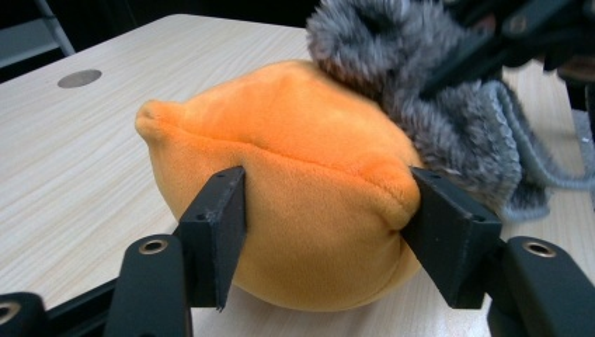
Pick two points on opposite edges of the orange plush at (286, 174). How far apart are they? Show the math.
Real size ≈ 8.4 cm
Endpoints: (256, 71), (327, 309)
Size in the image = sqrt((327 - 256)^2 + (309 - 71)^2) = 248 px
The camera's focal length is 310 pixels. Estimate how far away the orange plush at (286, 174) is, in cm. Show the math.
Depth = focal length * real size / size in the image = 310 * 8.4 / 248 = 10.5 cm
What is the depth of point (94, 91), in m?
0.349
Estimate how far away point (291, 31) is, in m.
0.458
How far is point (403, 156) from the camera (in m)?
0.111
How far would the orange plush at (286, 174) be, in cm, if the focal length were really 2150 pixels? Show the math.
Depth = focal length * real size / size in the image = 2150 * 8.4 / 248 = 72.8 cm
